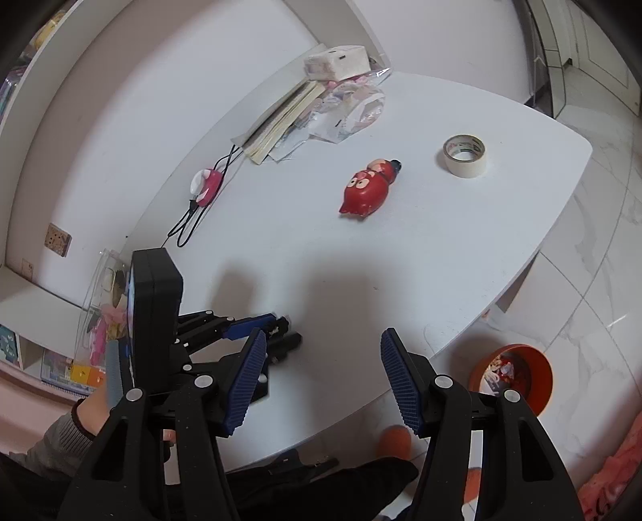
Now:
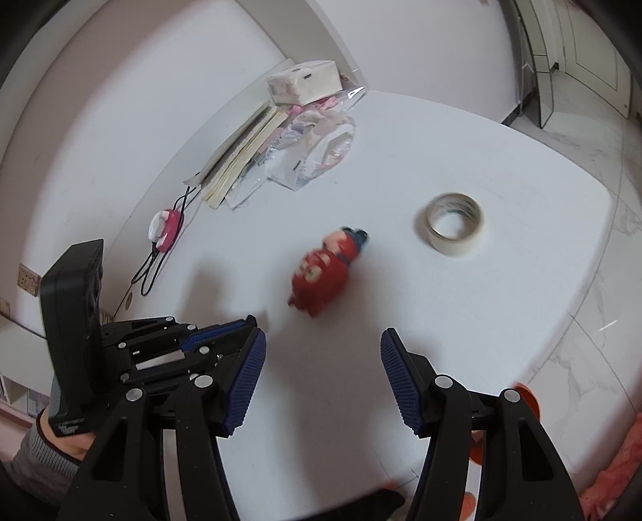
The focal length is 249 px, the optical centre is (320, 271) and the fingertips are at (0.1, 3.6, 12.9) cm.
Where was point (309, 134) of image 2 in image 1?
[349, 99]
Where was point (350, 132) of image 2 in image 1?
[381, 100]
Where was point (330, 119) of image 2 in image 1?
[366, 87]
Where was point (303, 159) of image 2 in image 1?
[343, 118]
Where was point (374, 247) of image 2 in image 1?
[406, 173]
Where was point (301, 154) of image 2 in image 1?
[342, 115]
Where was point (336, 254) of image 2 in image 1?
[379, 172]
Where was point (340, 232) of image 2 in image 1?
[382, 159]
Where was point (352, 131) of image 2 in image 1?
[383, 100]
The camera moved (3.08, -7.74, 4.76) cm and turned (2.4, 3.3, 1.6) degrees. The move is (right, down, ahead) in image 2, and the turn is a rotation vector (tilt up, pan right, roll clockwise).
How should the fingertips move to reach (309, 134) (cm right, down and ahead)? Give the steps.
Match in image 1: (349, 99)
Lens distortion: too large to triangulate
Depth ≈ 25.4 cm
Right of the camera ≈ -1.3 cm
Down from the camera ≈ -15.7 cm
From the fingertips = (right, down, depth) - fingertips = (-1.3, -15.7, 25.4) - (0.1, 3.6, 12.9) = (-1.4, -19.3, 12.5) cm
Between the fingers? no
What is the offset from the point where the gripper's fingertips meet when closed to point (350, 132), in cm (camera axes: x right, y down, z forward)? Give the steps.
Match in image 1: (381, 100)
Lens distortion: too large to triangulate
Depth ≈ 26.7 cm
Right of the camera ≈ 3.7 cm
Down from the camera ≈ -17.0 cm
From the fingertips = (right, down, depth) - fingertips = (3.7, -17.0, 26.7) - (0.1, 3.6, 12.9) = (3.6, -20.6, 13.8) cm
Between the fingers? no
